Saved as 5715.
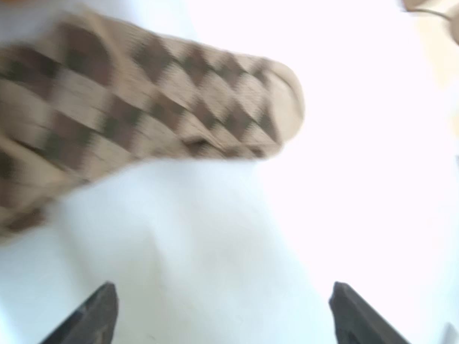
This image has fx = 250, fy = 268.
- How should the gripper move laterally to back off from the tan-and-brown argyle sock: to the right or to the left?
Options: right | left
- right
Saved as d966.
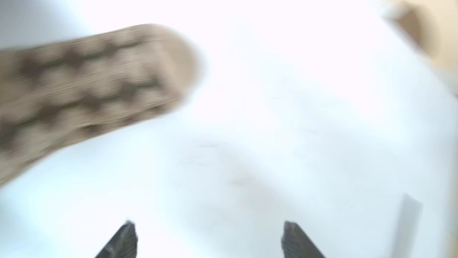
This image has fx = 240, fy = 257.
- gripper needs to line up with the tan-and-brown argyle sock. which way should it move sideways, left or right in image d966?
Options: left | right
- left
